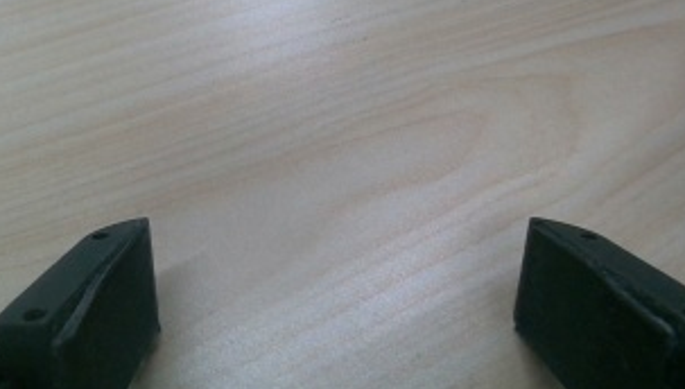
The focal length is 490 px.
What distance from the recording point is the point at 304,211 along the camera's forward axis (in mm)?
123

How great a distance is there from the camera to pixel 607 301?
2.98 inches

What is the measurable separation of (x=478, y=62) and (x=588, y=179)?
0.155 ft

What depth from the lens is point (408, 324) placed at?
11.1 cm

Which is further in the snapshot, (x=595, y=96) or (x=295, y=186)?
(x=595, y=96)

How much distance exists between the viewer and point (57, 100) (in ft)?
0.44

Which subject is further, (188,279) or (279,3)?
(279,3)

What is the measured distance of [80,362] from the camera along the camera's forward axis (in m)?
0.06

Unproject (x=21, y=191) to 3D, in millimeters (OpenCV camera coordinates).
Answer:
(-83, -1, 118)

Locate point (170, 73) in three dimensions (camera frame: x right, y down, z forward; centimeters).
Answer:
(-5.1, -3.6, 14.2)

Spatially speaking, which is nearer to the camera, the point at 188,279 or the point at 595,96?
the point at 188,279

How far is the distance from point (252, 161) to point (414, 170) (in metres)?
0.04

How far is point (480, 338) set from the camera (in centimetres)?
11.1

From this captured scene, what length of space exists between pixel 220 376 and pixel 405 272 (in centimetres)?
4.9

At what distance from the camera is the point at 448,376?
0.349ft

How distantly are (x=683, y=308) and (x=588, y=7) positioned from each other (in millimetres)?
135

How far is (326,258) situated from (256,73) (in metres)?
0.06

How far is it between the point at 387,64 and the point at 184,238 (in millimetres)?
80

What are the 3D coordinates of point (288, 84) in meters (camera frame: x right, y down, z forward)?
(-0.016, -0.032, 0.144)

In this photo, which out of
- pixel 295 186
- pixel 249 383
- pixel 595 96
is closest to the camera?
pixel 249 383

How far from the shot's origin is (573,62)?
160 mm

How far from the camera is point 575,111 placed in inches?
5.86

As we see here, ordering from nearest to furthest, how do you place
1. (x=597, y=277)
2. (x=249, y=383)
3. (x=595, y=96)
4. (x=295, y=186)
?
(x=597, y=277) < (x=249, y=383) < (x=295, y=186) < (x=595, y=96)
